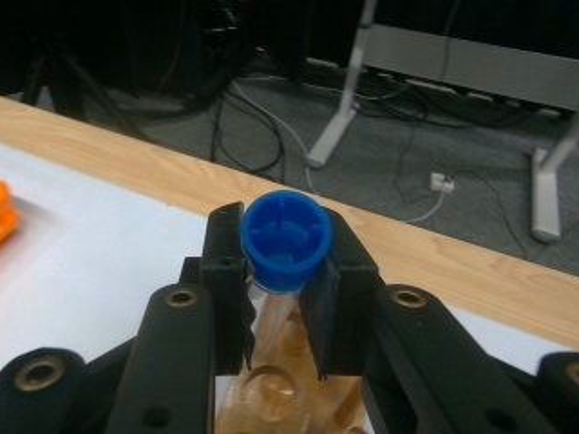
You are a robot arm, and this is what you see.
Please work out how wide the blue cap at [284, 223] is. Report lengths in centimetres. Round it. Tell me briefly. -> I'd put it at 2 centimetres.
How much distance separates the camera from the blue cap at [284, 223] in centimetres? Round it. Tell me briefly. -> About 9 centimetres.
